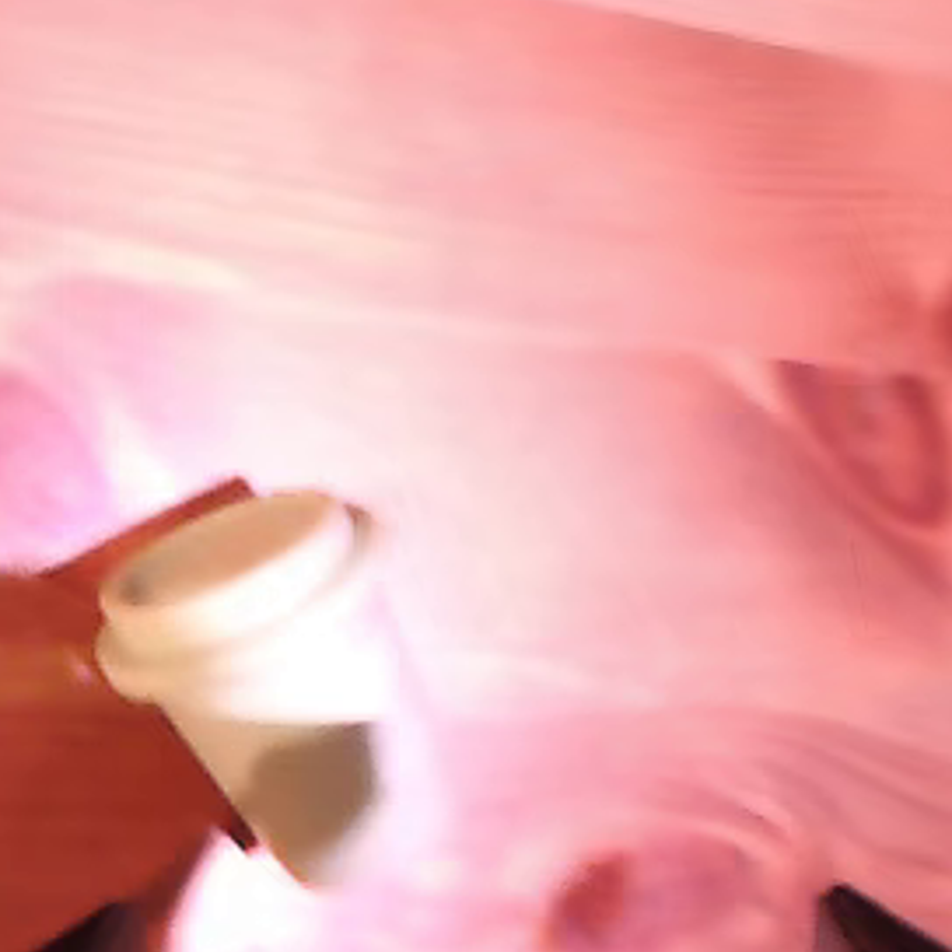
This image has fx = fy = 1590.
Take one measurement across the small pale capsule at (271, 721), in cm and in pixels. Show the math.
Real size ≈ 5.0 cm
Endpoints: (214, 511), (315, 883)
Size in pixels = √((315 - 214)² + (883 - 511)²) = 385 px
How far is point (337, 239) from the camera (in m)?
0.212
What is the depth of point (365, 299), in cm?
21.3
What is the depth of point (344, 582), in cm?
18.2
